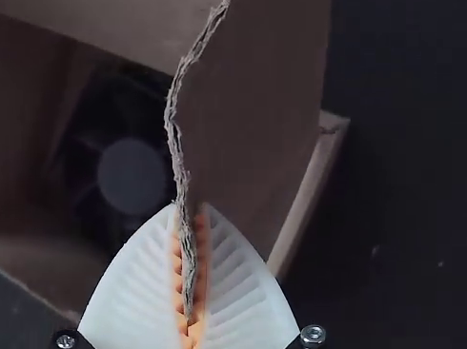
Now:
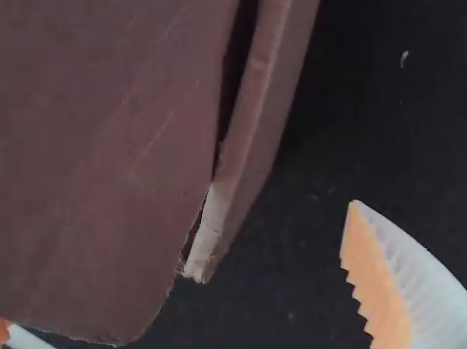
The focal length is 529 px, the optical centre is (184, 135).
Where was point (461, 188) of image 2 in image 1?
[412, 331]
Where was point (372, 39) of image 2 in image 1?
[352, 238]
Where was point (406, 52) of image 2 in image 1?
[375, 248]
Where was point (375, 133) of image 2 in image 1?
[352, 299]
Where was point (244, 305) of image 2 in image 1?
out of view
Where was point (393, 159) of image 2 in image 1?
[363, 315]
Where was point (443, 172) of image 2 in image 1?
[399, 322]
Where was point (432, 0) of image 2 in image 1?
[398, 209]
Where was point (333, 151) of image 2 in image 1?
[322, 311]
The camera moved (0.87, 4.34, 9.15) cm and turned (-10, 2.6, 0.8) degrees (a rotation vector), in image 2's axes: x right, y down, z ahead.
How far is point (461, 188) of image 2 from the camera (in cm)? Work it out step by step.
Match in image 1: (412, 331)
Lens distortion: too large to triangulate
Estimated depth ~ 18.1 cm
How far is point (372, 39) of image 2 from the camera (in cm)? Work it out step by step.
Match in image 1: (352, 238)
Lens distortion: too large to triangulate
Estimated depth ~ 18.1 cm
